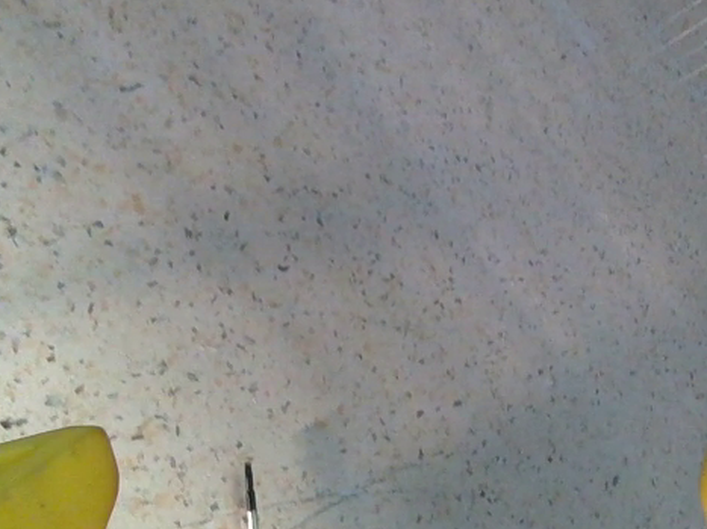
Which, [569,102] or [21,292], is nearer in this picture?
[21,292]

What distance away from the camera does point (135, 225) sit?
0.681ft

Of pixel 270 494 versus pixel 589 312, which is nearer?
pixel 270 494

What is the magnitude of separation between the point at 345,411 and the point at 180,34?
0.16 meters

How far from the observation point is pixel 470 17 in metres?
0.31

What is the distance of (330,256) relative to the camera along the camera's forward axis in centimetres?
23.6

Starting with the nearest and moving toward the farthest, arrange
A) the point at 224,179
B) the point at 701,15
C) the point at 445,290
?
the point at 224,179, the point at 445,290, the point at 701,15

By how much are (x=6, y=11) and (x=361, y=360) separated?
0.18 meters

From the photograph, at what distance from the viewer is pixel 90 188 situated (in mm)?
204

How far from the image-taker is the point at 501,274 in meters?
0.27

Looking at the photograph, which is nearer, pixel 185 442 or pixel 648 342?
pixel 185 442

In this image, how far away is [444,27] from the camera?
0.30 m

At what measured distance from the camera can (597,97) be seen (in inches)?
13.34

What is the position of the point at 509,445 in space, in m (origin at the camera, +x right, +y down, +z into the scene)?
(0.067, 0.077, 0.250)

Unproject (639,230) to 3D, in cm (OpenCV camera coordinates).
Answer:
(16.4, -1.9, 32.4)

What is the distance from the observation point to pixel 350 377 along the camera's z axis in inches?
8.94

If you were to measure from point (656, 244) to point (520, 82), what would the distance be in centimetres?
12.3

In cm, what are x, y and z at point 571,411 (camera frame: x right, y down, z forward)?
(10.2, 6.9, 27.0)

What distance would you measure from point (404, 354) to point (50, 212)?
0.14 m

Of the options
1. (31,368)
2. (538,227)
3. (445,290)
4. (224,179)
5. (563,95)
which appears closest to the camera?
(31,368)

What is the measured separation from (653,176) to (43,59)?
0.32 m

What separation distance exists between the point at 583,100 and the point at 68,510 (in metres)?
0.33

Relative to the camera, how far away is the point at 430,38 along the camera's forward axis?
29.1 centimetres
